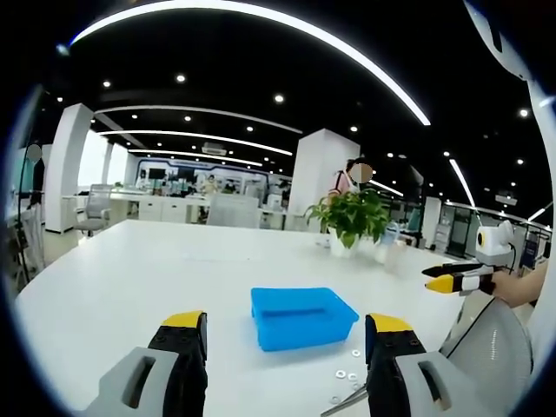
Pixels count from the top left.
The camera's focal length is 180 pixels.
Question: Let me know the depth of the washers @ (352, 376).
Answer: 0.186 m.

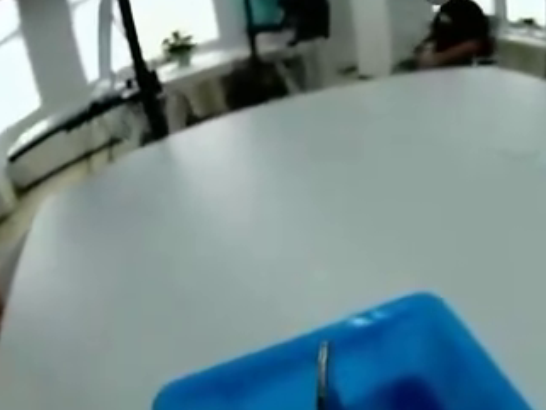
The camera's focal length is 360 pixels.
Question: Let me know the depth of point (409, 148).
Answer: 0.402 m.

